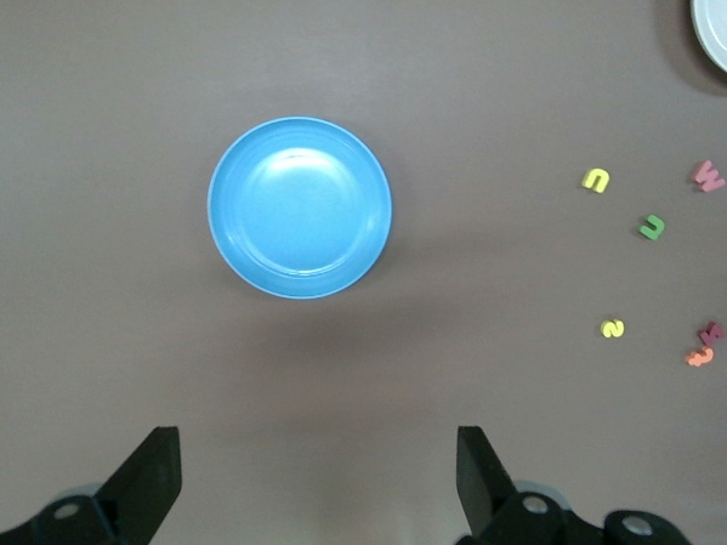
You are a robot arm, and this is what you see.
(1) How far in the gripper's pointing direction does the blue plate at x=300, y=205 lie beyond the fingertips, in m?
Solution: Something like 0.369m.
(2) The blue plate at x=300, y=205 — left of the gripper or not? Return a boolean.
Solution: true
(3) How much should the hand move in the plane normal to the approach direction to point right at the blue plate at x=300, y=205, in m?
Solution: Move the gripper 0.045m to the left and 0.090m up.
